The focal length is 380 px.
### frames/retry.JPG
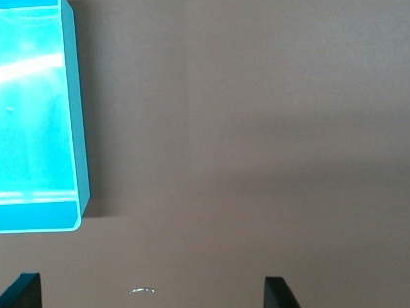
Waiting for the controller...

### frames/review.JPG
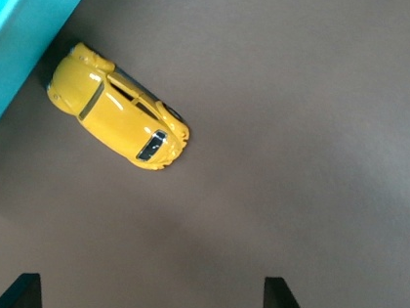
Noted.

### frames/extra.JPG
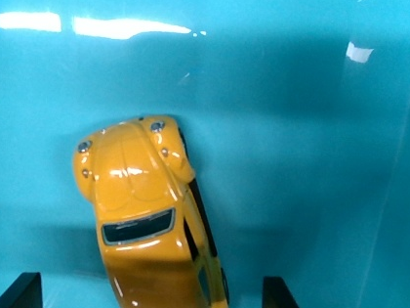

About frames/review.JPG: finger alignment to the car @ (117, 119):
3.0 centimeters to the left; 7.8 centimeters up
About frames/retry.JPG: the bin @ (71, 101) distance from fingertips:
39.8 centimeters
